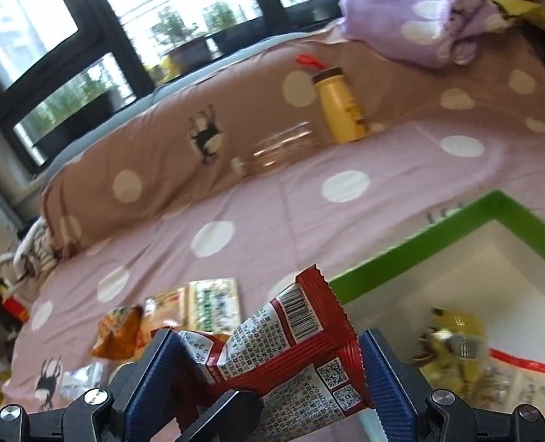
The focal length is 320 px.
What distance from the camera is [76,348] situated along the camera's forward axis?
37.5 centimetres

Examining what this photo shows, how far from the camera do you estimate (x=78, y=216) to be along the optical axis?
0.61 metres

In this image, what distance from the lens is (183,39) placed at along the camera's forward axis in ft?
3.52

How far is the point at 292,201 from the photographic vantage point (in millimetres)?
443

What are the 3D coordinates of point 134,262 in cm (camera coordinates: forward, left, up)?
(48.1, 22.4, -6.4)

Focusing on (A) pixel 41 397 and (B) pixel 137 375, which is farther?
(A) pixel 41 397

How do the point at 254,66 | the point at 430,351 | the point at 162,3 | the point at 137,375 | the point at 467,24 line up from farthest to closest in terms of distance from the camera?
the point at 162,3, the point at 254,66, the point at 467,24, the point at 430,351, the point at 137,375

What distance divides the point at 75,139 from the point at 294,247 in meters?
1.22

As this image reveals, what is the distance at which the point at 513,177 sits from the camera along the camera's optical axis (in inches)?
12.50

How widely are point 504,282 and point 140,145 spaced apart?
2.023 feet

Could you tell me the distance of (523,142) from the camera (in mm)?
362

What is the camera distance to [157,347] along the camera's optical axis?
0.09 m

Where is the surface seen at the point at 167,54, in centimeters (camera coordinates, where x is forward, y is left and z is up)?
(108.2, 40.3, 65.8)

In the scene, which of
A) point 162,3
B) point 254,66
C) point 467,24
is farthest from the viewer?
point 162,3

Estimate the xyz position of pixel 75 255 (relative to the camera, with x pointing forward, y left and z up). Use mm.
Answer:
(608, 436, -68)

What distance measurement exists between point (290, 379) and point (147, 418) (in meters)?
0.05

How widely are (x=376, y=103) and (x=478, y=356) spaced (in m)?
0.48

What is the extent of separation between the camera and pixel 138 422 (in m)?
0.07

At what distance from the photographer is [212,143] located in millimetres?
577

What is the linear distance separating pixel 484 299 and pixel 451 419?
219 millimetres

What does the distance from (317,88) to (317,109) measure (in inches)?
1.47

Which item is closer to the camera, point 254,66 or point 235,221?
point 235,221

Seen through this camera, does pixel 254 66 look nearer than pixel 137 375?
No
